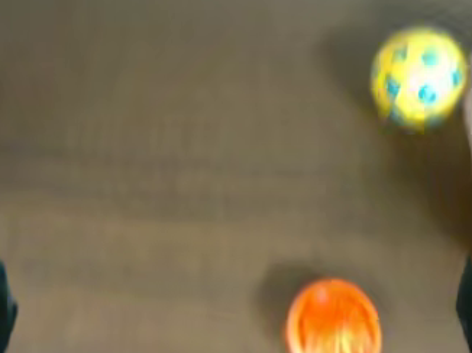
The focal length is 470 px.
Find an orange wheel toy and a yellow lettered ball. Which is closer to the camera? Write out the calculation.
Orange wheel toy: at (333, 321), depth ≈ 26.0 cm
Yellow lettered ball: at (420, 61), depth ≈ 31.3 cm
Compare the depths: 26.0 < 31.3
Answer: orange wheel toy
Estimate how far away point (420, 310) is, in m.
0.294
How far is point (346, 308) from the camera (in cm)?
26.5
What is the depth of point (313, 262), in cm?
30.1
